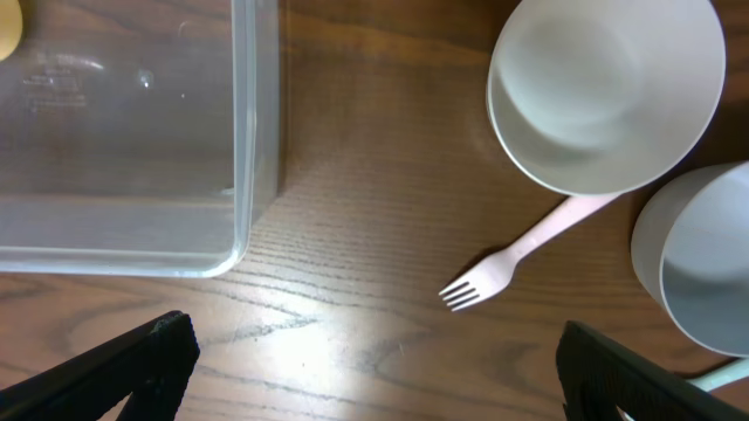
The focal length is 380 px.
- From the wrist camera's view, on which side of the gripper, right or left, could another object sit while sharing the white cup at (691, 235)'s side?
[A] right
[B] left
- A
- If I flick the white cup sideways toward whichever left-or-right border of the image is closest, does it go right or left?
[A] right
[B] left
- A
